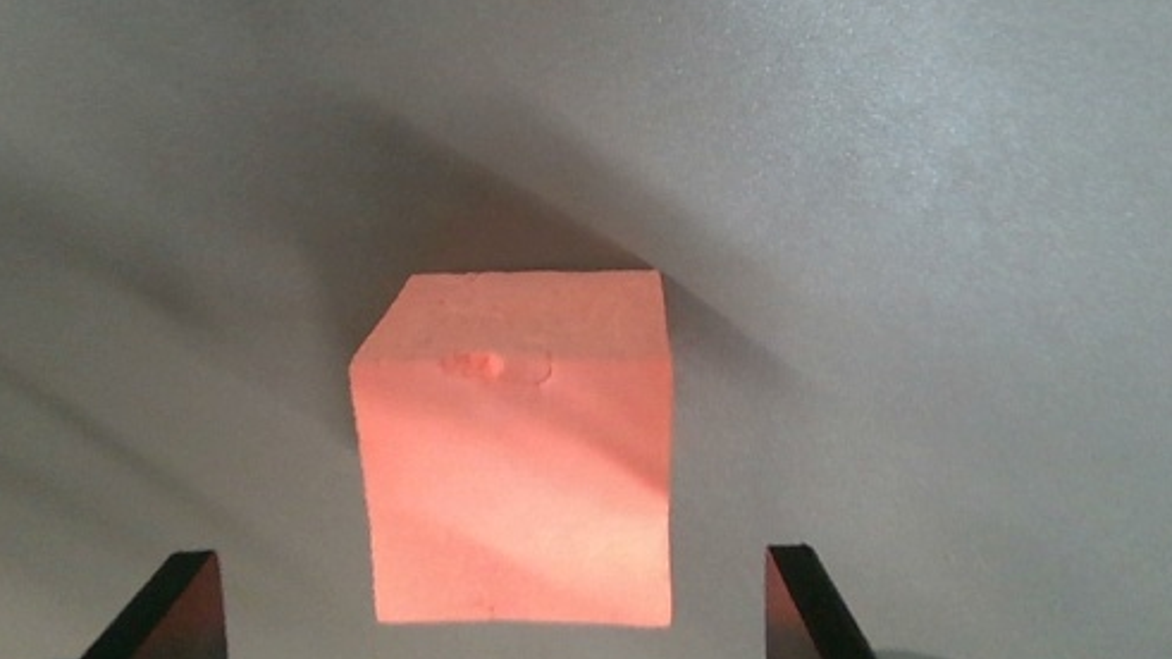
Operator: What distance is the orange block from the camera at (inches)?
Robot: 6.9
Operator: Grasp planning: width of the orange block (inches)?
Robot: 2.4
